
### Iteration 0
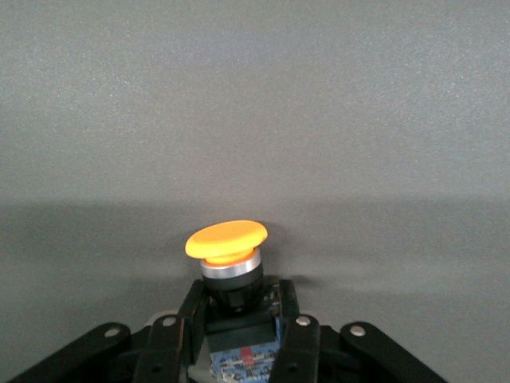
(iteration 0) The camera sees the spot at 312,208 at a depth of 164 millimetres.

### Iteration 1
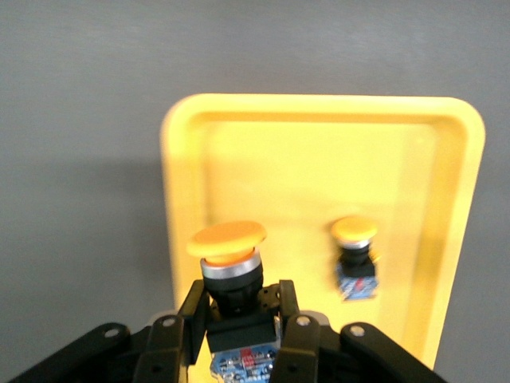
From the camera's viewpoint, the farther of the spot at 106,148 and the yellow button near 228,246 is the spot at 106,148.
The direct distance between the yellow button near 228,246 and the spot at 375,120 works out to 192 millimetres.
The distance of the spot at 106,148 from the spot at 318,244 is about 227 millimetres.

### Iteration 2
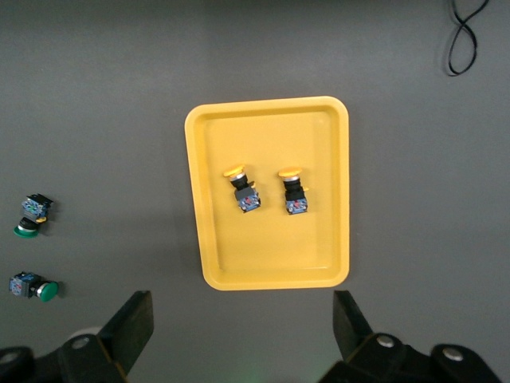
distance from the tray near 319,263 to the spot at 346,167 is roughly 190 millimetres
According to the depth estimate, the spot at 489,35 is 471 millimetres from the camera.
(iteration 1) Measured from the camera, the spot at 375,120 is 268 millimetres away.
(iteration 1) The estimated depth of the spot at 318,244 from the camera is 312 millimetres.
